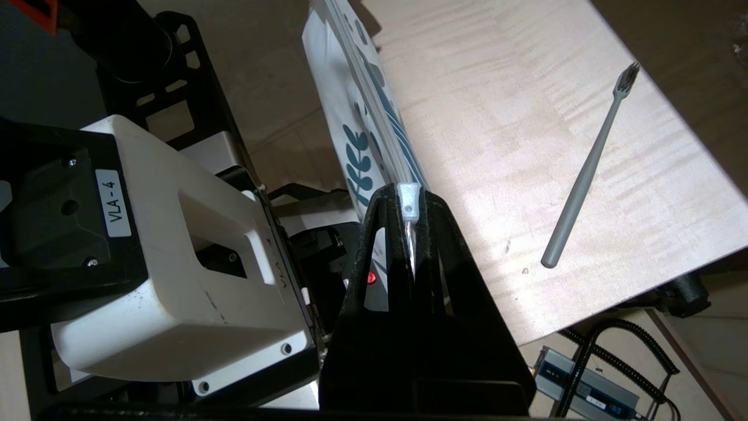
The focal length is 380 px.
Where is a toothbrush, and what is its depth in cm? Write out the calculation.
Location: (587, 169)
Endpoints: (547, 267), (634, 62)
Apparent size = √((634 - 547)² + (267 - 62)²) = 223 px
Actual size ≈ 17.8 cm
Distance from the camera = focal length · actual size / apparent size = 380 · 17.8 / 223 = 30.3 cm
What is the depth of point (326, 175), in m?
1.186
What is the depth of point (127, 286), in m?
0.182
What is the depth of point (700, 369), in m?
0.825
